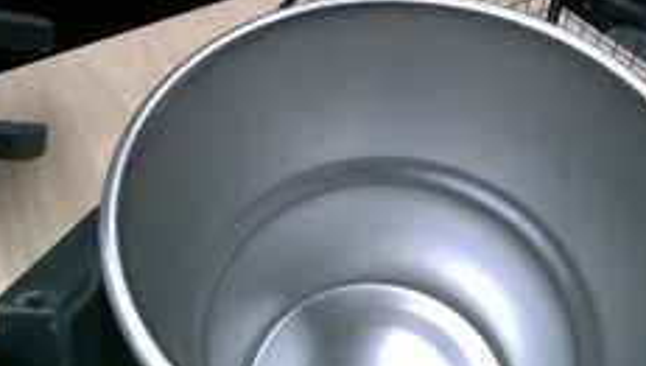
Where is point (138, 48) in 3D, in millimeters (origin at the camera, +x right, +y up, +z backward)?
(-155, 113, -512)

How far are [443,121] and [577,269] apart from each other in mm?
33

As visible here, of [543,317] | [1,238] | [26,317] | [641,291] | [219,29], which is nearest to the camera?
[26,317]

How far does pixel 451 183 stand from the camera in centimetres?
11.5

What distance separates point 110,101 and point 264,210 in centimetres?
39.5

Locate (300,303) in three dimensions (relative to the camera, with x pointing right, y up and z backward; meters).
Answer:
(-0.005, -0.026, -0.130)

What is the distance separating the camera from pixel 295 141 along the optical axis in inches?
4.11

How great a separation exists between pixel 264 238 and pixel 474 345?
0.05 meters

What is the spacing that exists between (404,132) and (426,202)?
0.68 inches

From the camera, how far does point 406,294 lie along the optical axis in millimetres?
130

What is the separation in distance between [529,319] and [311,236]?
4.4cm

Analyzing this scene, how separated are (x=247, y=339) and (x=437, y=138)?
0.175 feet

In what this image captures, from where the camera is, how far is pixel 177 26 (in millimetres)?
533

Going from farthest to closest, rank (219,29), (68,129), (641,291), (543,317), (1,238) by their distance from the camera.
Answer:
(219,29)
(68,129)
(1,238)
(543,317)
(641,291)

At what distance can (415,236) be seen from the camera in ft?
0.41

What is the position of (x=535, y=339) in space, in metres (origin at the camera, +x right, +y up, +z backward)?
(0.038, -0.028, -0.109)

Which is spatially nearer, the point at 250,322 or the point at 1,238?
the point at 250,322

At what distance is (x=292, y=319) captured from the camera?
12.9 cm

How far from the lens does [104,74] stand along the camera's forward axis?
0.49 m

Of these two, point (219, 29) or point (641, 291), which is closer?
point (641, 291)

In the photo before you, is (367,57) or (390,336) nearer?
(367,57)

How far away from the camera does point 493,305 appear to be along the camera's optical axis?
0.392ft

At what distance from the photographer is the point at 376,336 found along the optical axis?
0.412 ft
